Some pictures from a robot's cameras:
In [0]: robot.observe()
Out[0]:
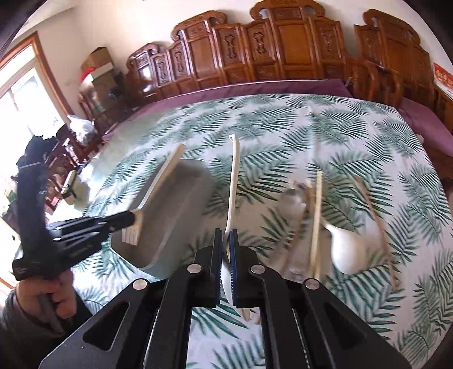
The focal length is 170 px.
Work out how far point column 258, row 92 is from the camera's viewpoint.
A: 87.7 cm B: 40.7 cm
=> A
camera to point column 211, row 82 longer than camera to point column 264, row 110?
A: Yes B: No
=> A
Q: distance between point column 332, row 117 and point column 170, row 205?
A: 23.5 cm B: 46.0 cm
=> B
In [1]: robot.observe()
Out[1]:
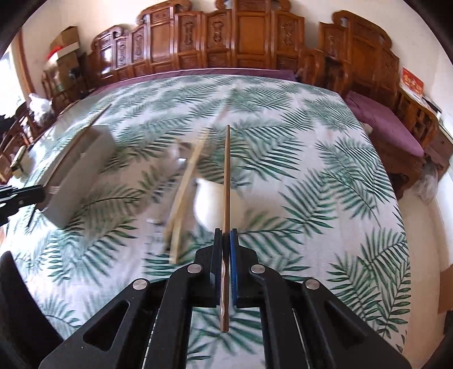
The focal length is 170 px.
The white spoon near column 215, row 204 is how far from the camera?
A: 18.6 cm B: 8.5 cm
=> A
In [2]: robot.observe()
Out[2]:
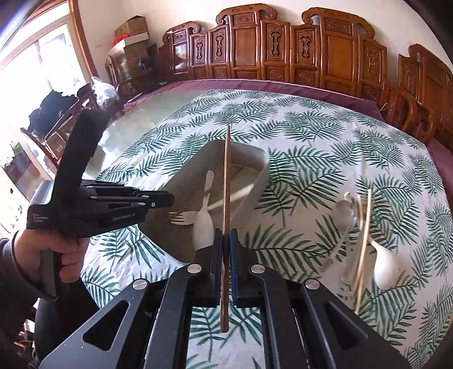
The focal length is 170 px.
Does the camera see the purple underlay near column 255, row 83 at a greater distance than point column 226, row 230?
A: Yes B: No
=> A
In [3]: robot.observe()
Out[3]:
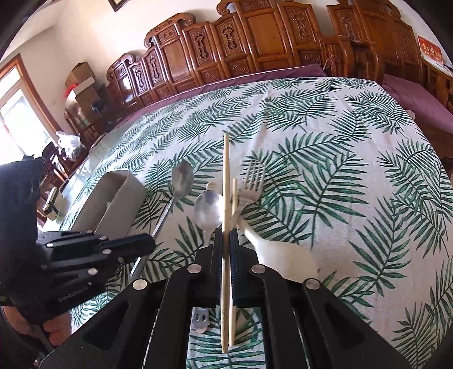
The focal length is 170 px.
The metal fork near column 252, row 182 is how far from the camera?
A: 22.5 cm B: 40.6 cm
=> A
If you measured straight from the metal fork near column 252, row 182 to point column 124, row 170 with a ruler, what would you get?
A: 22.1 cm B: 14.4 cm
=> A
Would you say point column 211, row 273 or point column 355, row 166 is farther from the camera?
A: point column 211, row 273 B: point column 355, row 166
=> B
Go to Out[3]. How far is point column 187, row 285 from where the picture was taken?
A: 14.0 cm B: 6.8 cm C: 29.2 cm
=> B
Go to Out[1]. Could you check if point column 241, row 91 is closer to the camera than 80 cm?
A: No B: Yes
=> B
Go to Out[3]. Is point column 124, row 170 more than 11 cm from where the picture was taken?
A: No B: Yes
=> B
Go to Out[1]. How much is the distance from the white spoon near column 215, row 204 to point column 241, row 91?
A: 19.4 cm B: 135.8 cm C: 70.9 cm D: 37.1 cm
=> D
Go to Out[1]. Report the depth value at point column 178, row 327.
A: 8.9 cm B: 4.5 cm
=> B
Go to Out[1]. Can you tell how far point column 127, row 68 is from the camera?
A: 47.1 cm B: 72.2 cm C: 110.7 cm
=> C
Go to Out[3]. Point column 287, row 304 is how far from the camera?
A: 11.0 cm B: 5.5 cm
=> B
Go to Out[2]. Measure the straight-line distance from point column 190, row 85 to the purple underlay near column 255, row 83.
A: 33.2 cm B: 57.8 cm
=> B
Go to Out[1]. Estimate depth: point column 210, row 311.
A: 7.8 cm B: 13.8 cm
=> B
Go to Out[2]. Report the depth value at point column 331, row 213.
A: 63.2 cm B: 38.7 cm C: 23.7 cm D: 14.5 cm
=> C
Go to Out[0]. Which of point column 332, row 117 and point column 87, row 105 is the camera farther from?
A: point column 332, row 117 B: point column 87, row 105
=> B
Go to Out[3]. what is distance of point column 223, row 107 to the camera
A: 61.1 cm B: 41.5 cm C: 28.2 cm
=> B
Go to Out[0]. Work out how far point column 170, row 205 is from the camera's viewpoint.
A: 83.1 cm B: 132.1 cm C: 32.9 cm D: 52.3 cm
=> C
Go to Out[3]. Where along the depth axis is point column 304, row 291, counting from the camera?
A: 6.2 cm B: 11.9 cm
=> A
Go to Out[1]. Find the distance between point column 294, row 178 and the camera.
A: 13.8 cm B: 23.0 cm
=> B
